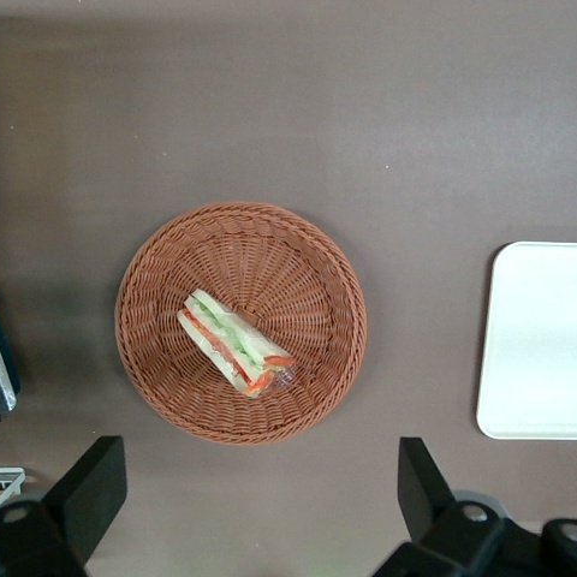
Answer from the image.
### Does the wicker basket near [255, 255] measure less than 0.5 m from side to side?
yes

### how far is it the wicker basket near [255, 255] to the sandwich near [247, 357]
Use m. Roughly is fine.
0.14 m

